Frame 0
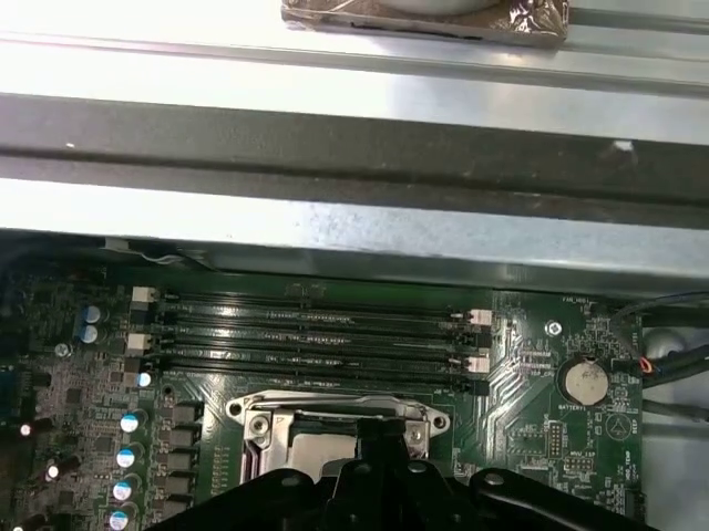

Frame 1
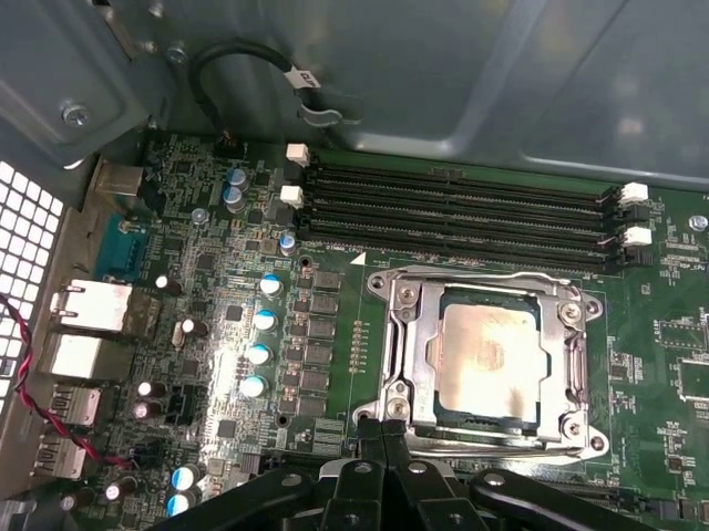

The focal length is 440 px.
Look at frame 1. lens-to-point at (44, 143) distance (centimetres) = 13.6
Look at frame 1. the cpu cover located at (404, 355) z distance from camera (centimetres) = 17.7
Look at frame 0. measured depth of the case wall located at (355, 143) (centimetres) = 5.9
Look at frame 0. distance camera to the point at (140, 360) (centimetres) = 19.8
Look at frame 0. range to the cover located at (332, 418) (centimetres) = 19.8
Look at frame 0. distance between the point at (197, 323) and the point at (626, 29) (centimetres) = 28.7
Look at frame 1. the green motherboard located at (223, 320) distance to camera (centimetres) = 18.4
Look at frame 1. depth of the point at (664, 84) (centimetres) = 14.8
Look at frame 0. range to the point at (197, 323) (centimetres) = 20.3
